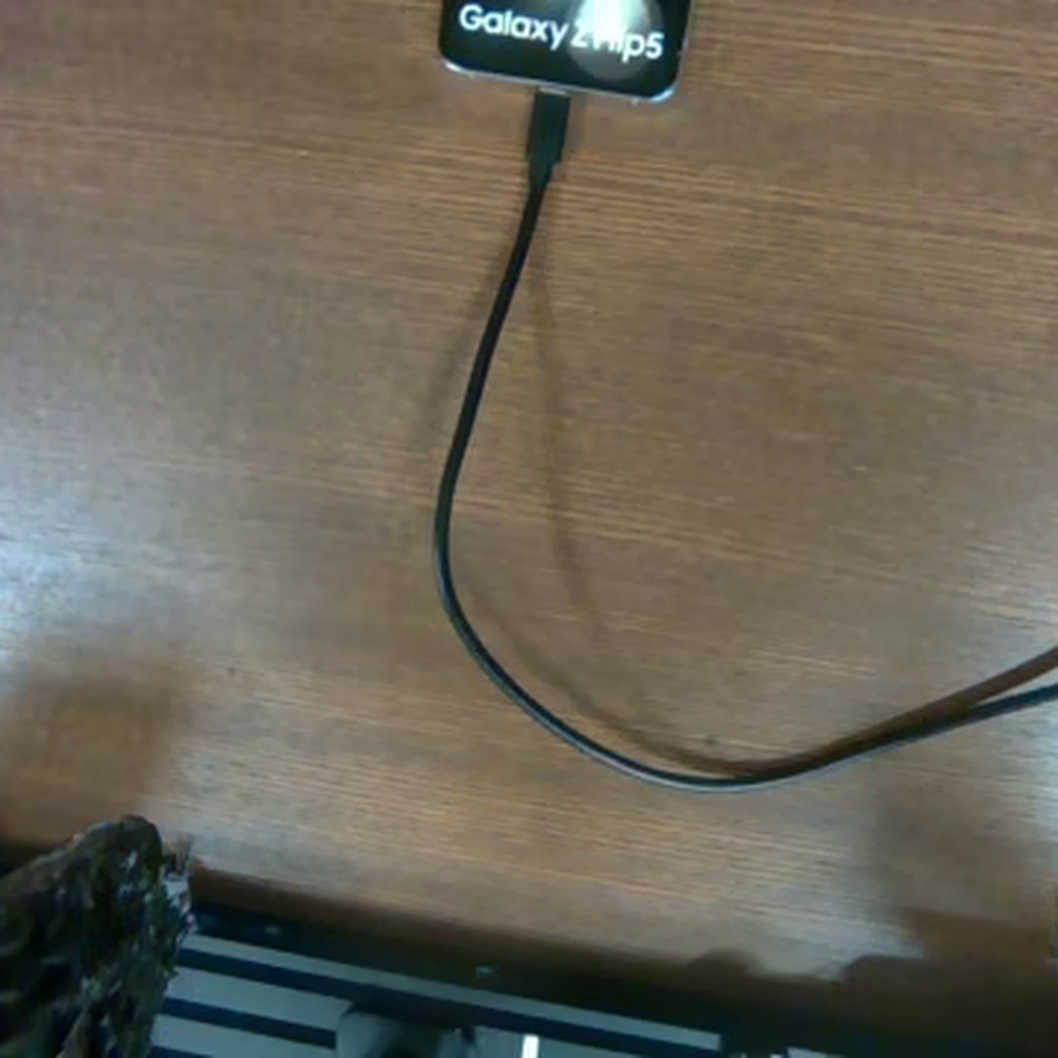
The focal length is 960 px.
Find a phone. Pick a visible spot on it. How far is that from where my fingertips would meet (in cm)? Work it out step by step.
Where the fingertips would meet: at (630, 876), depth ≈ 9.5 cm
Phone: at (598, 45), depth ≈ 27.1 cm
Forward = object depth − fingertip depth = 27.1 − 9.5 = 17.6 cm
Right of the fingertips ≈ -1.0 cm
Down from the fingertips ≈ -17.2 cm
Total distance = √(forward² + right² + down²) = √(17.6² + (-1.0)² + (-17.2)²) = 24.6 cm
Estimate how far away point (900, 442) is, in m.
0.285
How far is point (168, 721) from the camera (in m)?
0.329
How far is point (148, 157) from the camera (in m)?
0.298
